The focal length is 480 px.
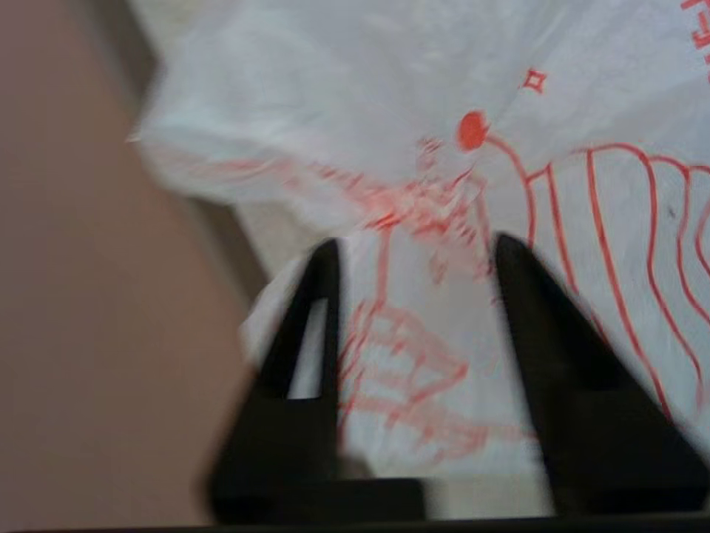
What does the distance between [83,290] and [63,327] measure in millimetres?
26

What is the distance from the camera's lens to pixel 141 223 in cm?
34.1

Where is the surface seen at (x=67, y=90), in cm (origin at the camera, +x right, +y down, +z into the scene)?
(-18.3, -11.2, 31.9)

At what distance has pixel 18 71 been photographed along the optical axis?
29.7cm

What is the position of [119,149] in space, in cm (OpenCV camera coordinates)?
(-16.1, -8.0, 34.0)

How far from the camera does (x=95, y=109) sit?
33.3cm

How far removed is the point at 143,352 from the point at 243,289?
0.101m

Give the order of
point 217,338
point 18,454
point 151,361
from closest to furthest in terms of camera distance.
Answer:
1. point 18,454
2. point 151,361
3. point 217,338

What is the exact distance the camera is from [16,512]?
0.813 ft

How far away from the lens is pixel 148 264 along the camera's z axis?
33.7 cm

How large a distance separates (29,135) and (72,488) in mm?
202

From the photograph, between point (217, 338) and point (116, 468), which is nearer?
point (116, 468)

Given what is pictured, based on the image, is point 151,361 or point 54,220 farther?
point 151,361

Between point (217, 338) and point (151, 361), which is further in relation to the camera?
point (217, 338)

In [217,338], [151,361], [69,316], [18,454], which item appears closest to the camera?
[18,454]

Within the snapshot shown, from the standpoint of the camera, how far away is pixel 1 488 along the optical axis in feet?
0.802

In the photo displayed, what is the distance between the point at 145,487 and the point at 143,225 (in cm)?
16.9

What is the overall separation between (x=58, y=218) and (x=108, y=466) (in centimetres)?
14.8

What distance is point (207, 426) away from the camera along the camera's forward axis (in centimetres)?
34.6

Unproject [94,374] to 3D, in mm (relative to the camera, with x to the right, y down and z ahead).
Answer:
(-153, 63, 291)

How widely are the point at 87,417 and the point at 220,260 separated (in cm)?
14.9

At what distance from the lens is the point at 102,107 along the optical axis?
0.337m

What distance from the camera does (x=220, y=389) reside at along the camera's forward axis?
362 millimetres
